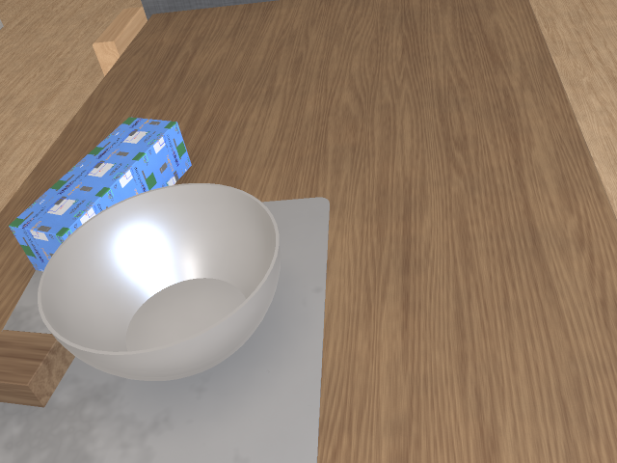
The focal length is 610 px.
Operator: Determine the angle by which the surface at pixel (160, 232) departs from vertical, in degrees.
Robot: 26°
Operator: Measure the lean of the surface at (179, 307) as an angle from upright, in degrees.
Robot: 90°
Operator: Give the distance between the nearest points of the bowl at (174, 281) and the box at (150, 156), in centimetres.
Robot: 3.5 cm
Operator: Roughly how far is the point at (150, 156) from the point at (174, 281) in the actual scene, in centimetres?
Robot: 13.3 cm
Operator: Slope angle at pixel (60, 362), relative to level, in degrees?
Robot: 90°
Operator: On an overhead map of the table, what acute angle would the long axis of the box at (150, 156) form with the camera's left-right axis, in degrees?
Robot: 67°
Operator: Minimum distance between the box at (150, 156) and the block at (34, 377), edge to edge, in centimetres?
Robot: 7.2 cm
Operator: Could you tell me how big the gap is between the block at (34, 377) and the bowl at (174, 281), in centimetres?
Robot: 1.7 cm
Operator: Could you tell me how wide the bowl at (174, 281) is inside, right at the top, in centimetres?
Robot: 15.3 cm
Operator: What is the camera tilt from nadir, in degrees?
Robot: 50°
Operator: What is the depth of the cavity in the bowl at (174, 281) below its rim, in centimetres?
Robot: 6.6 cm
